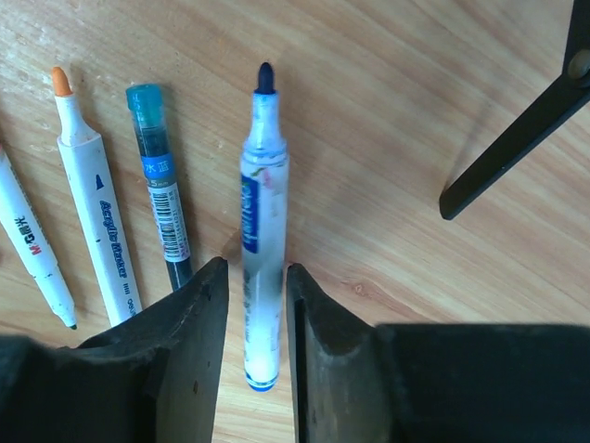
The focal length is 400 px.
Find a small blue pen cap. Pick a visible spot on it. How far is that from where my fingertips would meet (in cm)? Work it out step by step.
Where the fingertips would meet: at (255, 269), depth ≈ 14.9 cm
Small blue pen cap: at (146, 99), depth ≈ 11.2 cm
Ahead = object depth - fingertip depth = 11.2 - 14.9 = -3.7 cm
Right of the fingertips ≈ -2.9 cm
Down from the fingertips ≈ -5.2 cm
Distance = sqrt(ahead^2 + right^2 + down^2) = sqrt((-3.7)^2 + (-2.9)^2 + (-5.2)^2) = 7.0 cm
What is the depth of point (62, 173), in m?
0.130
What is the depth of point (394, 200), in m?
0.143
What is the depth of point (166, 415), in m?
0.065
